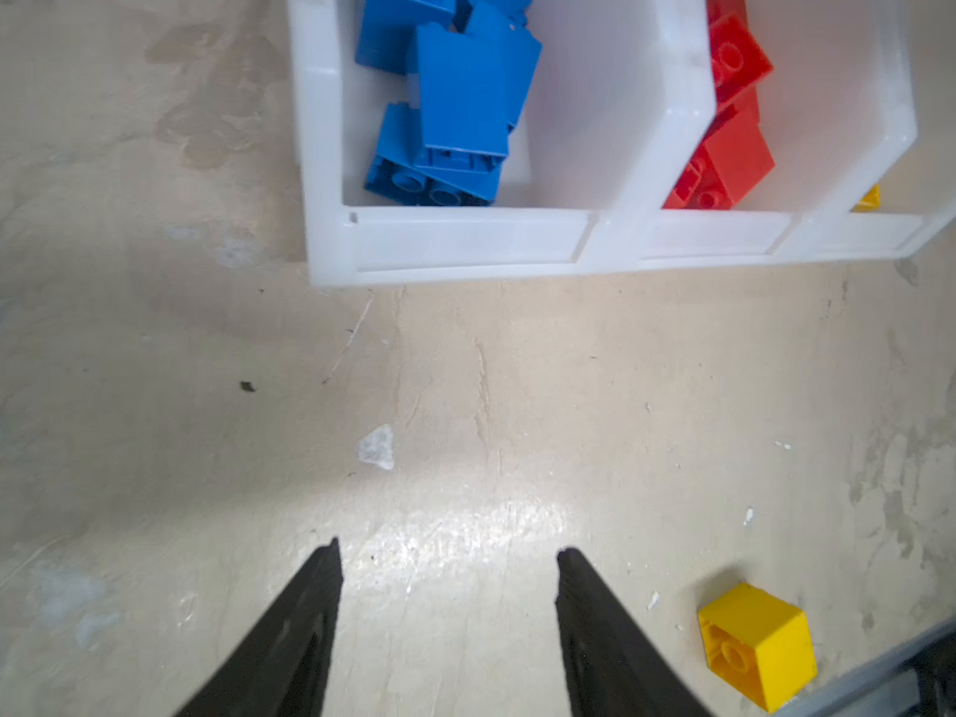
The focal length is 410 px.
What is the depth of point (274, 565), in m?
0.16
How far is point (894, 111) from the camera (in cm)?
17.4
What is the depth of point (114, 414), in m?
0.14
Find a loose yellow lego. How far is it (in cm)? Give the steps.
Pixel: (756, 644)
Edges: (728, 682), (787, 603)
Size in pixels = sqrt((787 - 728)^2 + (682 - 603)^2) = 99 px
Physical size ≈ 4.9 cm
Depth = focal length * physical size / size in pixels = 410 * 4.9 / 99 = 20.3 cm
